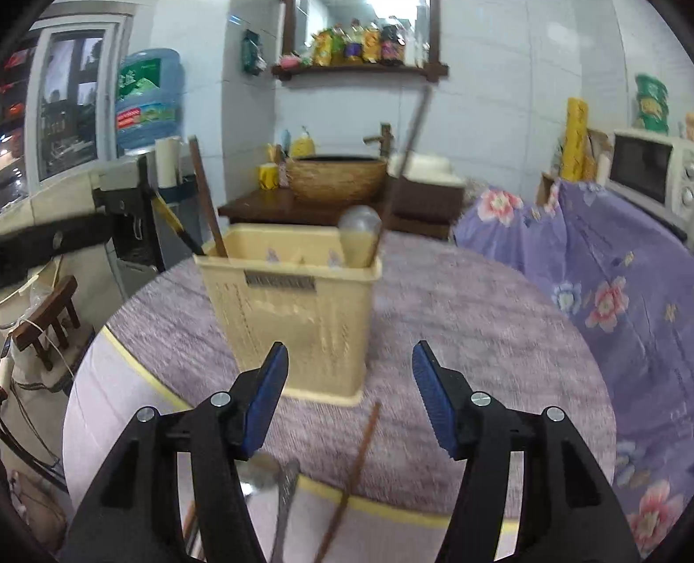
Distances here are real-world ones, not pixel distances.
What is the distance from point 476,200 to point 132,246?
1.259 meters

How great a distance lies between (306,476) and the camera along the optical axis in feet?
0.609

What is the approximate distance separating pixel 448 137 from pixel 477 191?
1.329 ft

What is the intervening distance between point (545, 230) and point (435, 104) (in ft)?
2.302

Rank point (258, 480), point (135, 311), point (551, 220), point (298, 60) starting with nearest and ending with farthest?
point (258, 480)
point (135, 311)
point (551, 220)
point (298, 60)

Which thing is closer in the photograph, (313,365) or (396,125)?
(313,365)

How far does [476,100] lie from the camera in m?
0.871

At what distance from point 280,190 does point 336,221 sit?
0.421 metres

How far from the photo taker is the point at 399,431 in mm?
227

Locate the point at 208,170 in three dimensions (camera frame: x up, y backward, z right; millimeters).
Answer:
(425, -882, -534)

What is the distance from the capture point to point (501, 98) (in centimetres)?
83.1

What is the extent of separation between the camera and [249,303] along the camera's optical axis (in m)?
0.200

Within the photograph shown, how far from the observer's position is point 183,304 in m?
0.385

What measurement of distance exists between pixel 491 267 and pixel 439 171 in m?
0.319

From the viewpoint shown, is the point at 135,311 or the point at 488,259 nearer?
the point at 135,311

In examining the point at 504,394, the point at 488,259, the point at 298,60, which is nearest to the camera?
the point at 504,394

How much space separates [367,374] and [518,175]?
3.883ft

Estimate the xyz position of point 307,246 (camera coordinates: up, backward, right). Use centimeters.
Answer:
(3.1, -24.1, -3.5)

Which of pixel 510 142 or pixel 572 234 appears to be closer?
pixel 572 234

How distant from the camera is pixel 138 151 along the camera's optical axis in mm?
653

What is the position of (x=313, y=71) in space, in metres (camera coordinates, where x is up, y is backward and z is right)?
(0.923, -0.925, -0.150)

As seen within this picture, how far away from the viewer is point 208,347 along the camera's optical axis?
312mm

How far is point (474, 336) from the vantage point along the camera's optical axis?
1.104 feet
